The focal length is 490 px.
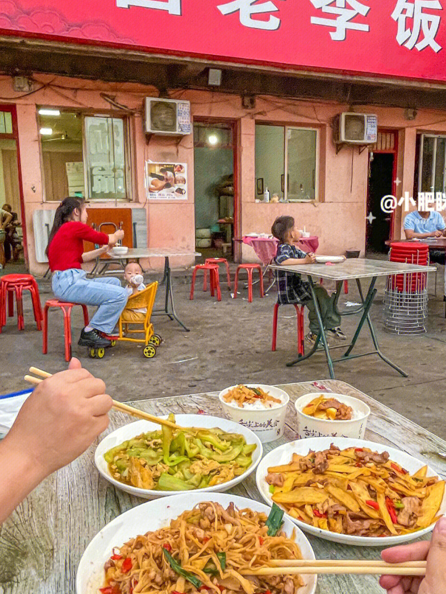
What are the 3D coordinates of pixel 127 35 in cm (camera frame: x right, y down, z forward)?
(-135, -369, 689)

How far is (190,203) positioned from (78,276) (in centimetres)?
512

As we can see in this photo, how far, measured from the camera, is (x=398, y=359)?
4765mm

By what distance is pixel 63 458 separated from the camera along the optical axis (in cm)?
81

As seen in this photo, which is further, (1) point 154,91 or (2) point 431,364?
(1) point 154,91

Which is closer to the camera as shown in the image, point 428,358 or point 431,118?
point 428,358

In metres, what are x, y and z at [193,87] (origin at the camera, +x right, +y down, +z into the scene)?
(-0.57, -4.03, 9.34)

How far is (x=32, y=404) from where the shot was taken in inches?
31.3

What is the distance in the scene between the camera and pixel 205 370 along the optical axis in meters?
4.51

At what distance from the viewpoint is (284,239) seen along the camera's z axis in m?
4.91

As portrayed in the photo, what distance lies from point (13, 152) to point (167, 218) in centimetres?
776

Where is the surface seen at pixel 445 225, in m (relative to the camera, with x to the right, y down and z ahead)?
(3.89, -1.26, 8.43)

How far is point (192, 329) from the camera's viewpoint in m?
5.98

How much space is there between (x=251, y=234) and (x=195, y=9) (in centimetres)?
377

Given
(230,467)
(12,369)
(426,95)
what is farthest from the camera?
(426,95)

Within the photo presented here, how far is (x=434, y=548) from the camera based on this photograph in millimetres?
754

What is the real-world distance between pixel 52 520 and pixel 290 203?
32.5ft

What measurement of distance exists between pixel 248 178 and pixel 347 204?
2.50 m

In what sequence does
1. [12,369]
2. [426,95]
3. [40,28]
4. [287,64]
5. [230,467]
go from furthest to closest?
[426,95] > [287,64] > [40,28] > [12,369] > [230,467]

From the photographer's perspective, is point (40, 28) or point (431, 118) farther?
point (431, 118)

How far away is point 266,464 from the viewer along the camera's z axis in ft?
4.24

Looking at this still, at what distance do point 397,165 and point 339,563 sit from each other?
12.0 meters

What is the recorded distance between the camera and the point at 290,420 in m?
1.66
